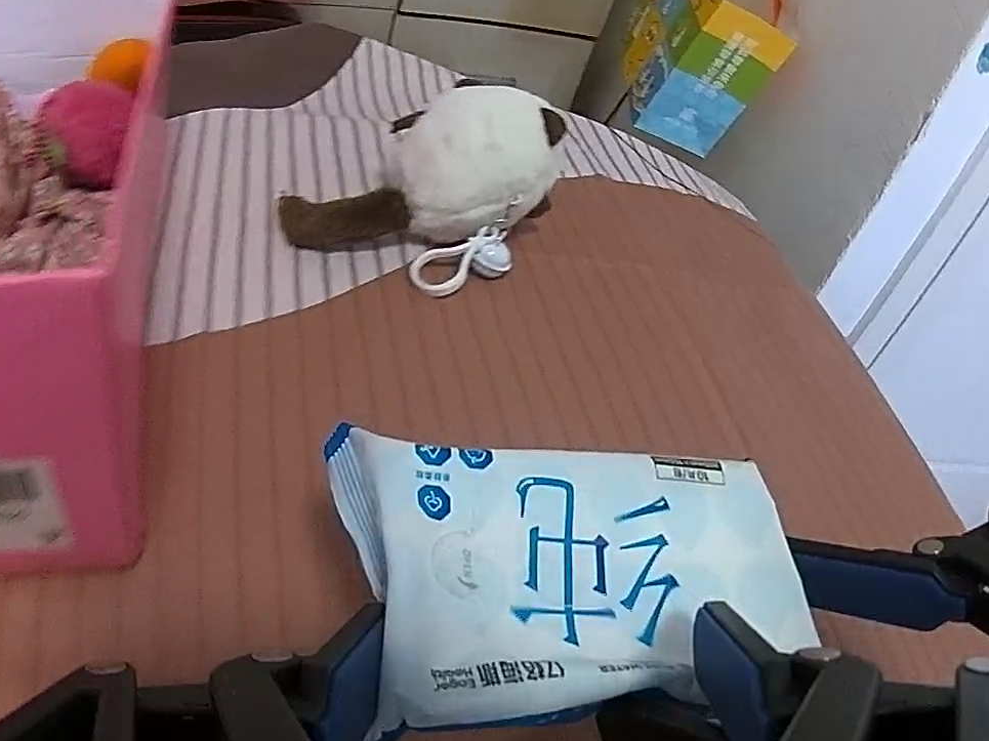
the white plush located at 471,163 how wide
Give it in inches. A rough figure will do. 3 in
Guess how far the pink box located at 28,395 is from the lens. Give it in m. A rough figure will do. 0.14 m
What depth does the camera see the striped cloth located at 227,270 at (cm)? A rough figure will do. 30 cm
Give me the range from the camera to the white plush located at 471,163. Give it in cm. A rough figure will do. 32 cm
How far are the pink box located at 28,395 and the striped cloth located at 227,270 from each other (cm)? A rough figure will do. 17 cm
